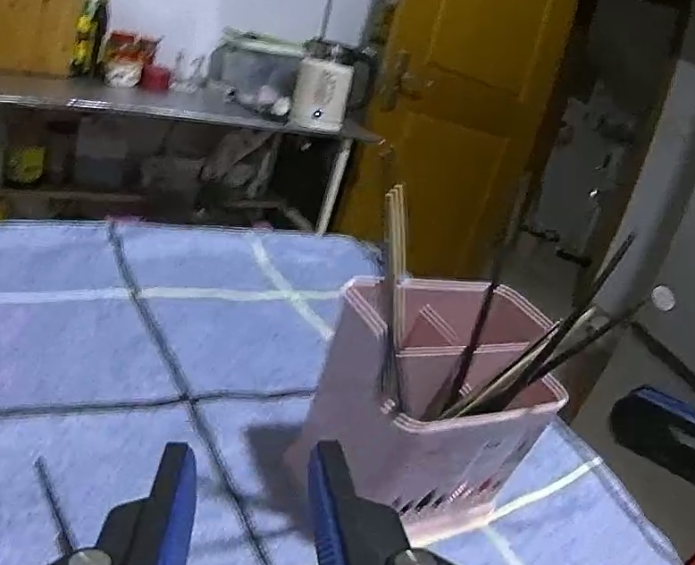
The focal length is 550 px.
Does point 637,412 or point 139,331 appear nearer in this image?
point 637,412

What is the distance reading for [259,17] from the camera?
5.326 feet

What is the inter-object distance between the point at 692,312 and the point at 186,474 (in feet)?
4.084

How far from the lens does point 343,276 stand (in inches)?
26.23

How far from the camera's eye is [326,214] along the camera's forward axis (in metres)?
1.597

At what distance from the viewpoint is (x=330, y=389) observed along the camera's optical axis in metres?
0.330

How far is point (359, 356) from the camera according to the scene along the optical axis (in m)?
0.300

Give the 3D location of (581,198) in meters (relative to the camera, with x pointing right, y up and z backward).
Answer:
(1.785, 0.643, -3.873)

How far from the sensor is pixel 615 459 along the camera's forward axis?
119.8 centimetres

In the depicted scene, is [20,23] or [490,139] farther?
[490,139]

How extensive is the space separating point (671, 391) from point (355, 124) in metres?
1.106

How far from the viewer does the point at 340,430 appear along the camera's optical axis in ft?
1.041

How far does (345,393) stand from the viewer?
0.313 meters

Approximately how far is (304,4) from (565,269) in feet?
9.067

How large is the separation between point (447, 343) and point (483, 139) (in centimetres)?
172.9

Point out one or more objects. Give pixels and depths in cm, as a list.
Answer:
- pink divided utensil holder [436, 445]: 28.5 cm

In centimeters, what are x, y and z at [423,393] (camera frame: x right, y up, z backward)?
(4.8, -6.8, -33.3)

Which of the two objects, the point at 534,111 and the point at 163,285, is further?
the point at 534,111
